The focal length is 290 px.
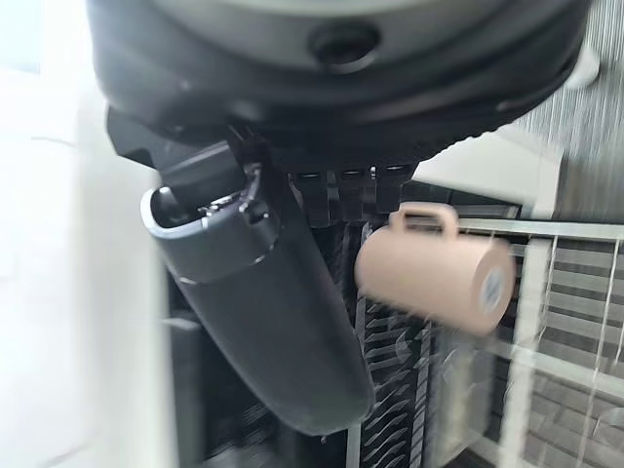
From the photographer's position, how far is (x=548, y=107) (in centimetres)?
61.7

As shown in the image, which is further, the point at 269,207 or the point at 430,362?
the point at 430,362

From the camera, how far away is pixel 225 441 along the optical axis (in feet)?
0.866

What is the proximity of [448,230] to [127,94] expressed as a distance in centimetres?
29.5

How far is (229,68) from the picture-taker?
4.6 cm

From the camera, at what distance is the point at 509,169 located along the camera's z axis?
0.494 meters

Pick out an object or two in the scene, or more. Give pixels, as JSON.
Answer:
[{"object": "mug", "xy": [434, 274]}]

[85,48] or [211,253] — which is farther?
[85,48]

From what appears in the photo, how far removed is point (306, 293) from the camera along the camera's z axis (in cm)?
7.4

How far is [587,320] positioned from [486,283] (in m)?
0.473

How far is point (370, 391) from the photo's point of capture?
0.324 feet

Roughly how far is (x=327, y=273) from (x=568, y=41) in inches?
2.58

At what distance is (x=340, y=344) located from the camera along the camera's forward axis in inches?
3.32

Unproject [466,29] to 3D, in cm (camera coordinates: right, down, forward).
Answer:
(2.3, -3.3, 4.4)

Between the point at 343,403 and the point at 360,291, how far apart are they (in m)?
0.251

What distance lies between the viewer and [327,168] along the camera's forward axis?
0.083 metres

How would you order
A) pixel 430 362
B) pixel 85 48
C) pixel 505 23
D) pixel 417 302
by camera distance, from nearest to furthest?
pixel 505 23, pixel 85 48, pixel 417 302, pixel 430 362

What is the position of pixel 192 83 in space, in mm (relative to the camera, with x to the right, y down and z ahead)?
(-19, -26, 47)
